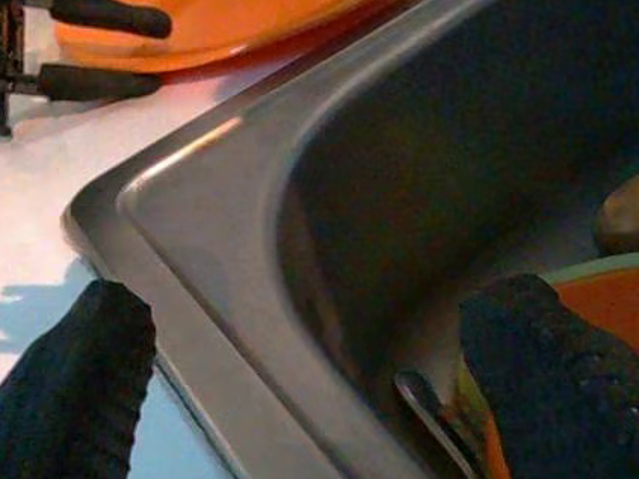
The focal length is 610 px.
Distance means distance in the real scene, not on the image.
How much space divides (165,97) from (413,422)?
21.0 centimetres

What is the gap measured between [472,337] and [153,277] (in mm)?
120

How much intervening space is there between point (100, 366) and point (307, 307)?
0.366 feet

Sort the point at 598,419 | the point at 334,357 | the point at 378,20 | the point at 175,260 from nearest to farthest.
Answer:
the point at 598,419
the point at 334,357
the point at 175,260
the point at 378,20

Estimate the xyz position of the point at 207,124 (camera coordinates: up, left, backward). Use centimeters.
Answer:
(4.9, 4.8, -25.8)

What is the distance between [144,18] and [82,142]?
0.302 feet

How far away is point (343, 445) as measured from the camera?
0.439 feet

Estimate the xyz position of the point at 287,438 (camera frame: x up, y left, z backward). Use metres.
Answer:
(-0.046, 0.007, -0.136)

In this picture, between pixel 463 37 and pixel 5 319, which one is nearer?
pixel 5 319

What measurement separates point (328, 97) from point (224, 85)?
5.9 cm

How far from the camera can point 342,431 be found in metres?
0.137

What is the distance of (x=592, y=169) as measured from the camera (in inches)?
14.43

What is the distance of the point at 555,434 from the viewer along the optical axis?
77 mm

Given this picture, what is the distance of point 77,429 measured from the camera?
6.6cm

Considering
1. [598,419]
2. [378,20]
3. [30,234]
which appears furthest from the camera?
[378,20]

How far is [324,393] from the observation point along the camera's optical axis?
0.145 metres

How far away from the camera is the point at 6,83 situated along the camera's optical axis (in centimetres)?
30.2

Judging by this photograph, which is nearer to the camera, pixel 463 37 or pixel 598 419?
pixel 598 419

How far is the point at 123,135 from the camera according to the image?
280 millimetres

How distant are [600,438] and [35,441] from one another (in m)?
0.062

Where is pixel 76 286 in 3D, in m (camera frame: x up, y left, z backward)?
(-0.016, 0.085, -0.205)

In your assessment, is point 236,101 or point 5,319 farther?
point 236,101

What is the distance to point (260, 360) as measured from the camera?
0.155 meters
